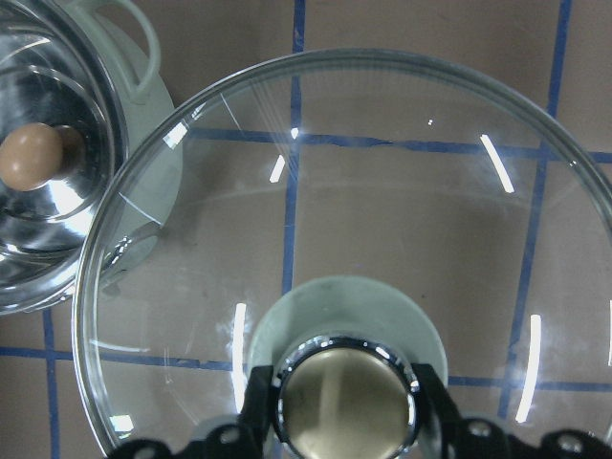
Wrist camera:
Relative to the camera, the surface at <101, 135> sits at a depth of 38.0 centimetres.
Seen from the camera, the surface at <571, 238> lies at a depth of 42.1 centimetres.
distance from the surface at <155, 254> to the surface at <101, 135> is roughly 11.2 centimetres
